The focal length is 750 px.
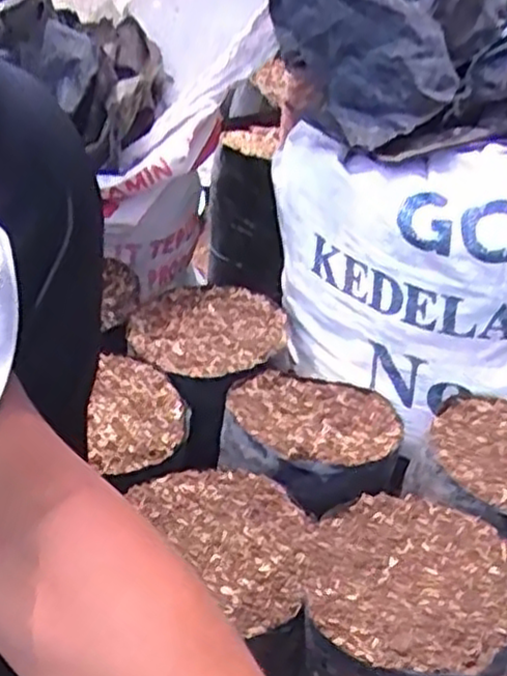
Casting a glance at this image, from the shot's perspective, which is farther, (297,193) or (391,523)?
(297,193)

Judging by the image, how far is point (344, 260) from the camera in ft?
2.354

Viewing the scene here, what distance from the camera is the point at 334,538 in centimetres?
54.4

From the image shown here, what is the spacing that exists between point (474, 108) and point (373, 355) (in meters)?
0.221

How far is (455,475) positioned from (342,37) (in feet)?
1.214

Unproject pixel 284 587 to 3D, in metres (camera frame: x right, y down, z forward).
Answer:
(0.022, 0.172, 0.498)

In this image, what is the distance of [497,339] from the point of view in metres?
0.677

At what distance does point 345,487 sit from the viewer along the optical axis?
1.924 ft

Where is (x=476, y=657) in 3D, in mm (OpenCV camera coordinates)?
(142, 202, 452)

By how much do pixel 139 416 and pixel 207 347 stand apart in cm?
11.6

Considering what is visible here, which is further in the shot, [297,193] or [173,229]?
[173,229]

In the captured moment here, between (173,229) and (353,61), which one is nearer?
(353,61)

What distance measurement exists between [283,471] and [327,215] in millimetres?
256

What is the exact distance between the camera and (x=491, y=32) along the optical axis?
0.717 metres

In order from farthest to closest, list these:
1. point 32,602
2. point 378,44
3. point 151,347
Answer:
point 151,347, point 378,44, point 32,602

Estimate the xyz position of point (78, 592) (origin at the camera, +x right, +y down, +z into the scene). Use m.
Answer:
(-0.066, 0.095, 0.269)

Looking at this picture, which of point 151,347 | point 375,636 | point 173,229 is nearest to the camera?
point 375,636

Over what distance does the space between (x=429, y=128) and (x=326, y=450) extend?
0.285 metres

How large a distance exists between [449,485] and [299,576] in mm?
153

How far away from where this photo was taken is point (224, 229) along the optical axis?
1067 millimetres

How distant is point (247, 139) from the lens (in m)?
1.083

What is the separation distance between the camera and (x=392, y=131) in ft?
2.240

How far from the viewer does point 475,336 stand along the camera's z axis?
679 mm
